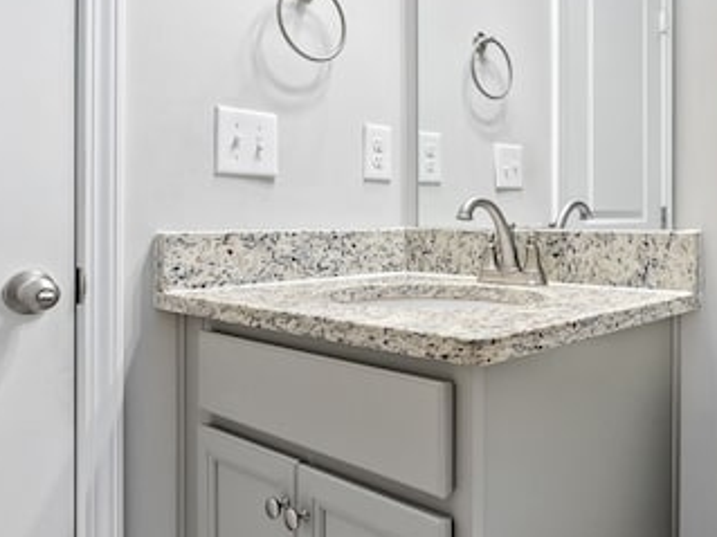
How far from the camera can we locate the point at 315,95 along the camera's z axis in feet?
4.67

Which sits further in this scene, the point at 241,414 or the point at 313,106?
the point at 313,106

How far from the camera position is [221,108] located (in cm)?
130

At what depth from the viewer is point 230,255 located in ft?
4.31

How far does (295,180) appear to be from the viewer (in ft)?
4.61

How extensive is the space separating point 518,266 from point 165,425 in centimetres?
66

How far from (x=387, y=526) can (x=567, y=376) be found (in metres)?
0.29

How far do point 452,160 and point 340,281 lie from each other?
360 mm

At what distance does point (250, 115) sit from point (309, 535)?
0.73 metres

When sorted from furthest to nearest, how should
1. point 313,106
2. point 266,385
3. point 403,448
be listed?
1. point 313,106
2. point 266,385
3. point 403,448

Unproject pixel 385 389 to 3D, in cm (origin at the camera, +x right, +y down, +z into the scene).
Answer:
(4, 15, 88)

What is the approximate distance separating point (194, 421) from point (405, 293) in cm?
41

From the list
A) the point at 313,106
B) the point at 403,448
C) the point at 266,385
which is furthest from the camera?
the point at 313,106

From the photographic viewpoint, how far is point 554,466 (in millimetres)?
893

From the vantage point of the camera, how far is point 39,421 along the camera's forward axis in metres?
1.16

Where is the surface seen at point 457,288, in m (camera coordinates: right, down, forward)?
(0.19, 0.04, 1.32)

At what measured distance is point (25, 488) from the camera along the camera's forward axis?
116 cm

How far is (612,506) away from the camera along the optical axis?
100cm

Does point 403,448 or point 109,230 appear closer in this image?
point 403,448

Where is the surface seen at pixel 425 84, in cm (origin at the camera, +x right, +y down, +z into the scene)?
(15, -41, 155)

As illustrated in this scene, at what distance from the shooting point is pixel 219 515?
1207mm

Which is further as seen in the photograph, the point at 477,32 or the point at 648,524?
the point at 477,32

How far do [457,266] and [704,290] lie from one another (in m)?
0.52
